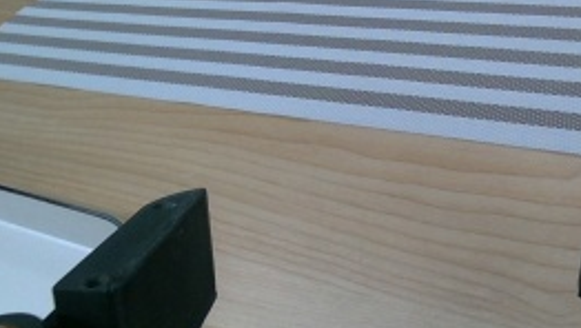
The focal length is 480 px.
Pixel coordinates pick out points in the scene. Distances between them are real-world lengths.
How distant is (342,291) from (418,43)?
158mm

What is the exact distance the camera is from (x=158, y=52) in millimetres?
330

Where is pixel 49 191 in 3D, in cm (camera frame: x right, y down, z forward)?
(-12.0, 1.4, 26.2)

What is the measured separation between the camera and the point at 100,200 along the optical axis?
0.25m

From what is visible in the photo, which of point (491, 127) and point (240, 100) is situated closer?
point (491, 127)

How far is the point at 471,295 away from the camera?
164 millimetres

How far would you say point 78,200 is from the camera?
252 millimetres

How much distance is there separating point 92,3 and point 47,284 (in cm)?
26.6

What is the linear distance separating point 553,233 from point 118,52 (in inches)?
11.44

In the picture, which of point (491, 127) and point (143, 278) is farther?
point (491, 127)

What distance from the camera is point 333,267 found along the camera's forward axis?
0.615 ft

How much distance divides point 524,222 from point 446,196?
1.30 inches

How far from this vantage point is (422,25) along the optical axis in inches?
11.10

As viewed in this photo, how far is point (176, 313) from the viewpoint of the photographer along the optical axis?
7.9cm

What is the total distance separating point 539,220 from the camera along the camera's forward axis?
17.6cm

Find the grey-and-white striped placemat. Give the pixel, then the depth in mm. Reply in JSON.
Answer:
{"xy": [355, 43], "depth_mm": 285}

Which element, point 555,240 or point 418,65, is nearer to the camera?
point 555,240

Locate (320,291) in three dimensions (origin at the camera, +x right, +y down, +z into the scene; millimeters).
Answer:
(12, 49, 182)
